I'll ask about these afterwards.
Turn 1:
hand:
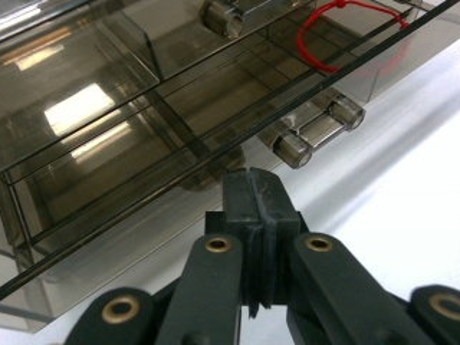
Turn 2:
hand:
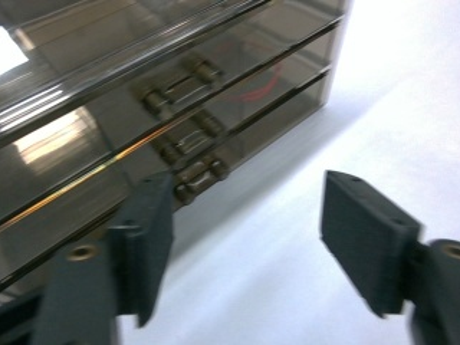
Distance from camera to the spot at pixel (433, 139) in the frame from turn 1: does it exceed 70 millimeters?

Yes.

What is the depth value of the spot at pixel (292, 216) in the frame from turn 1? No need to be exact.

79 millimeters.

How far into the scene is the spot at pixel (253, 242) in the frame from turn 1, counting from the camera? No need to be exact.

78 millimeters.

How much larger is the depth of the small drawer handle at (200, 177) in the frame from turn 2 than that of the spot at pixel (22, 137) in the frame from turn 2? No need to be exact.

84 millimeters.

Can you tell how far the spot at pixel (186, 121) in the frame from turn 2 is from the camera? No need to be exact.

149 millimeters.

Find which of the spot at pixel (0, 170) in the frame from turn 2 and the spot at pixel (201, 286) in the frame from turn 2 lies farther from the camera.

The spot at pixel (201, 286) in the frame from turn 2.

